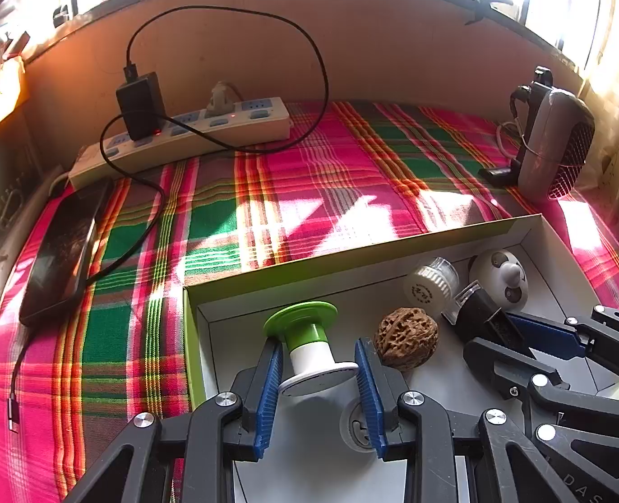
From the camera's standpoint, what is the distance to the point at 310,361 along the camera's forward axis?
10.0 cm

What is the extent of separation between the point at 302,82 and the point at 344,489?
420mm

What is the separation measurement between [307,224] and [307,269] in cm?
6.6

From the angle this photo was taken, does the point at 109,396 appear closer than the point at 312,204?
Yes

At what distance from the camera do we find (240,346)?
5.11 inches

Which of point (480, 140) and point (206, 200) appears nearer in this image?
point (206, 200)

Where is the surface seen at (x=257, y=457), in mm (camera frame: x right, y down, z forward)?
(-15, 58, 62)

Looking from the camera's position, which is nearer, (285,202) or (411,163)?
(285,202)

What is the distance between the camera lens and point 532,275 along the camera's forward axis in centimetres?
16.2

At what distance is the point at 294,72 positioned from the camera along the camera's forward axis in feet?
1.06

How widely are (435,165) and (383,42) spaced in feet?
0.70

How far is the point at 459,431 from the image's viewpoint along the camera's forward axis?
59 millimetres

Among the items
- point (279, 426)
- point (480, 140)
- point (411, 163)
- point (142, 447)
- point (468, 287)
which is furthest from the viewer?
point (480, 140)

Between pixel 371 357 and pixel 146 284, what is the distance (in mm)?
141

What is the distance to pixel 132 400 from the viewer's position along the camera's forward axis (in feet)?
0.36

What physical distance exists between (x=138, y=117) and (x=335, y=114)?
0.23 meters

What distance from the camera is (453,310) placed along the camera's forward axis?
0.418ft

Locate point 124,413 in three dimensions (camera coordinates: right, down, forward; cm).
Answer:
(-9.9, 8.2, 10.3)

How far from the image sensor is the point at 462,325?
0.408ft

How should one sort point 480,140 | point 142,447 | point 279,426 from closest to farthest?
point 142,447 → point 279,426 → point 480,140

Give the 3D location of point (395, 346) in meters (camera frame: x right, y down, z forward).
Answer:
(0.037, 0.040, 0.110)

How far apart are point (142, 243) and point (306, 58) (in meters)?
0.31

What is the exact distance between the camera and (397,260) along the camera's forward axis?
0.469ft
